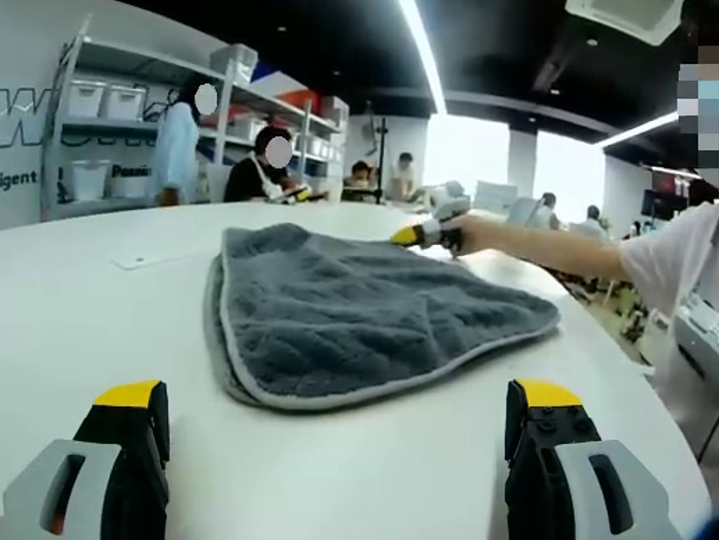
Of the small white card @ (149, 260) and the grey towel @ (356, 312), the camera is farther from the small white card.
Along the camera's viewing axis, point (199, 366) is 15.7 cm out.
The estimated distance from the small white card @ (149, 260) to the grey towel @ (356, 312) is 30.8 cm.
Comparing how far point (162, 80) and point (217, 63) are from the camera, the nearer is point (162, 80).
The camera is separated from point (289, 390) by 14.0 cm.
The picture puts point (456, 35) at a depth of 265.2 cm.
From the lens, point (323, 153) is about 428.3 cm away.
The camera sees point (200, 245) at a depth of 43.9 cm.
